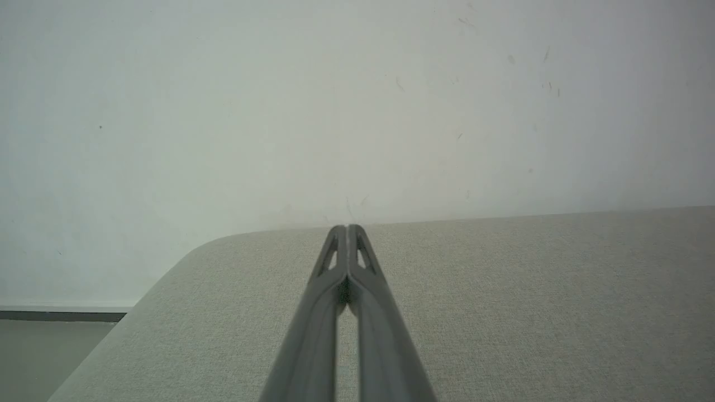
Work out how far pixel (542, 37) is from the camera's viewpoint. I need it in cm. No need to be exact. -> 48 centimeters
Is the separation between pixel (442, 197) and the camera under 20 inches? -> no
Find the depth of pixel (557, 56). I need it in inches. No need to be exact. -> 19 inches
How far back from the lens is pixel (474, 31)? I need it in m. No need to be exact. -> 0.48 meters
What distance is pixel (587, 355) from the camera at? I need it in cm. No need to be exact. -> 21 centimeters
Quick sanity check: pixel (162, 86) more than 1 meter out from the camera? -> no
